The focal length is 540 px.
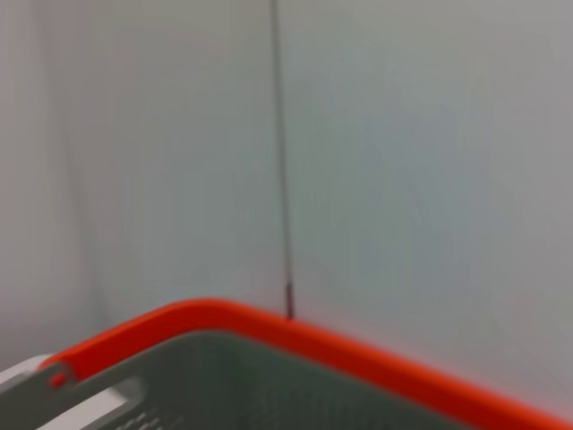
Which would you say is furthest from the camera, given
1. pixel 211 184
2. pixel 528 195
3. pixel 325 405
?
pixel 211 184

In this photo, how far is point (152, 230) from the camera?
0.59 m

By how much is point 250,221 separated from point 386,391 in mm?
175

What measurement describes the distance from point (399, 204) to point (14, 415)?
26.1cm

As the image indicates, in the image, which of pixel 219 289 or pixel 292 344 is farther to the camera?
pixel 219 289

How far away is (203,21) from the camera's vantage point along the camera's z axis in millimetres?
417

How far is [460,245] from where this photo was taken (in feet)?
1.01

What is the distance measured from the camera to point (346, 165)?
347 millimetres

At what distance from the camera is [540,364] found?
295mm

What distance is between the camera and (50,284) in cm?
71.0

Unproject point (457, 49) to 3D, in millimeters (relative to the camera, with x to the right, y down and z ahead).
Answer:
(84, -85, 275)

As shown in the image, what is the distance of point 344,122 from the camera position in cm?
34.0

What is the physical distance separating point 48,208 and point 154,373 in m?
0.38

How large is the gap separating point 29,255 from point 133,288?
15.0 cm

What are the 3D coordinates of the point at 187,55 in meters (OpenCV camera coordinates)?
(-0.086, -0.135, 0.450)

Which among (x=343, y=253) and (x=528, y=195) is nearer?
(x=528, y=195)

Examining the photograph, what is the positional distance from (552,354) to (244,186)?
10.00 inches

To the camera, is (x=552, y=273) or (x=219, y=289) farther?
(x=219, y=289)

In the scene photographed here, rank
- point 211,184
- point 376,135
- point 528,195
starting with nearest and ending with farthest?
point 528,195, point 376,135, point 211,184

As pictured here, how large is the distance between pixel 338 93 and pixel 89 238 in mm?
479

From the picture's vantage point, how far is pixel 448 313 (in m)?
0.33

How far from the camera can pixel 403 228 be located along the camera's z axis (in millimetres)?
331

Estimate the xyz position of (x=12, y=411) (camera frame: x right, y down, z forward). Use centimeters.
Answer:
(-16.5, 11.4, 32.2)
